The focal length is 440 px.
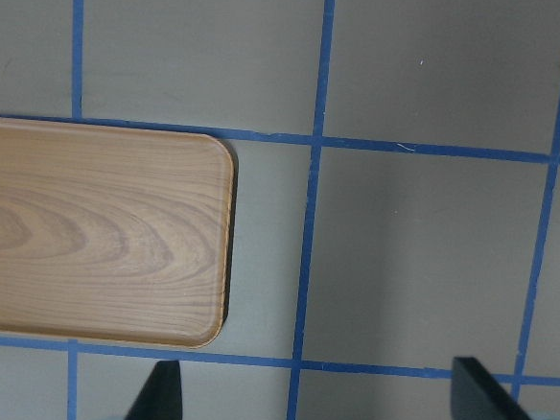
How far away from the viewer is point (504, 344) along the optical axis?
48.5 centimetres

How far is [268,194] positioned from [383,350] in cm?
21.2

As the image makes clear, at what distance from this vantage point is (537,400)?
1.620 feet

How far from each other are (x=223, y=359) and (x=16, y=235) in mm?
256

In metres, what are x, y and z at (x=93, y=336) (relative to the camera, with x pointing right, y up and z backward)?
(-0.203, -0.137, -0.482)

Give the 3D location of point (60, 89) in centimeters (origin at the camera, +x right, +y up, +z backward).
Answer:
(-22.1, 12.2, -44.8)

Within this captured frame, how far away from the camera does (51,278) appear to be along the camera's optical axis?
18.63 inches

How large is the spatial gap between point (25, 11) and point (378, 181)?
39.2 cm

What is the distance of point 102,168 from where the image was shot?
457 mm

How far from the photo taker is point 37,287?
1.557 feet

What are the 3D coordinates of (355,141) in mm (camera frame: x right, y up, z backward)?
(77, 70, -455)

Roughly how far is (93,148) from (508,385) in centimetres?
51.5

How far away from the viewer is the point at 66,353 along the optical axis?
0.486 metres

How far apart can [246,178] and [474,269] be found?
0.259m

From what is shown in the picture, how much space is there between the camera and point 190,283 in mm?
474

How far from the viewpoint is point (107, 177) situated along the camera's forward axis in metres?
0.459

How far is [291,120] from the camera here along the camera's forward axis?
45.2 cm

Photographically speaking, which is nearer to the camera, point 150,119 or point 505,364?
point 150,119

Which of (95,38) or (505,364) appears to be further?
(505,364)

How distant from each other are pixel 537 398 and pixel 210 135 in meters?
0.459

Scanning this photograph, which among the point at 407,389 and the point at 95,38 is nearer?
the point at 95,38
